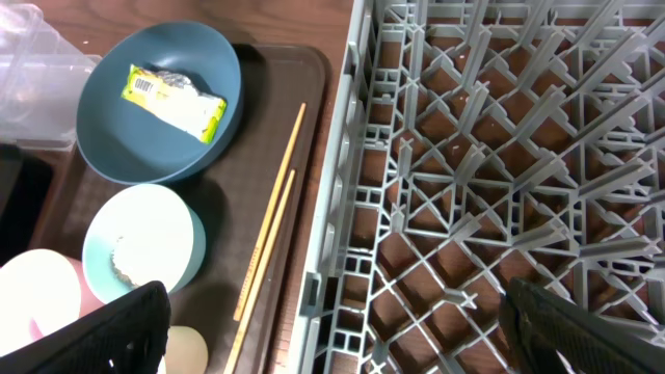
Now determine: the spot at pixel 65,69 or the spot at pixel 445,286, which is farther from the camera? The spot at pixel 65,69.
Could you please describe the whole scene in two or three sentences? A light grey plastic rack with a lattice base and rows of upright prongs fills the right side of a wooden surface. To its left is a dark tray area with two thin wooden sticks, a blue bowl holding a small yellow and white packet, and a few lighter round containers. Dark gripper fingers reach in from the bottom corners, and a clear plastic container sits at the upper left.
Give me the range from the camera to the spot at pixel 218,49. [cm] 39.0 centimeters.
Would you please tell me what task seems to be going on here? The gripper seems to be getting ready to move tableware or sticks to or from the grey dish rack.
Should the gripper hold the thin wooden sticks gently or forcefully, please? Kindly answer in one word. Gently
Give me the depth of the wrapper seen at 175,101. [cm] 38.1 centimeters.
